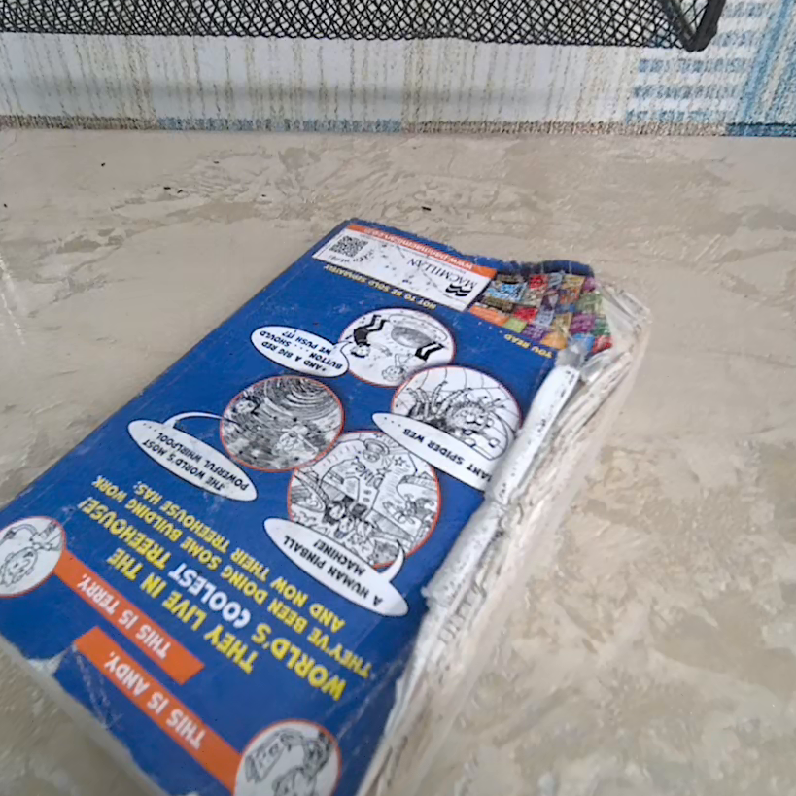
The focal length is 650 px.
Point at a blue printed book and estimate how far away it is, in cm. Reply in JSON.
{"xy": [210, 564], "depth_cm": 16.7}
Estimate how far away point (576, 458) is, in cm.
19.0
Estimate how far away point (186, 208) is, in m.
0.332
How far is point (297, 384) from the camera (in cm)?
21.1
